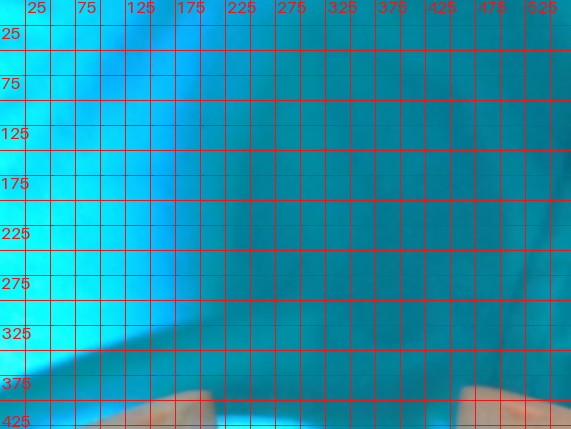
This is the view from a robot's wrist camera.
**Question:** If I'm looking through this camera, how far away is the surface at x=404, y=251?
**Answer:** 103 mm

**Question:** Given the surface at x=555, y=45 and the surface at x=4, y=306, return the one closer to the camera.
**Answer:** the surface at x=555, y=45

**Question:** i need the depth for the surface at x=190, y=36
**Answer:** 100 mm

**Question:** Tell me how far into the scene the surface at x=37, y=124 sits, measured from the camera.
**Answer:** 108 mm

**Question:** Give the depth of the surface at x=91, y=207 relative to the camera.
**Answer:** 110 mm

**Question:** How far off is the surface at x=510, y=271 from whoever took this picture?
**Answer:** 100 mm

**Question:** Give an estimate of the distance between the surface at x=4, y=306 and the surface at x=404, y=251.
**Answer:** 88 mm

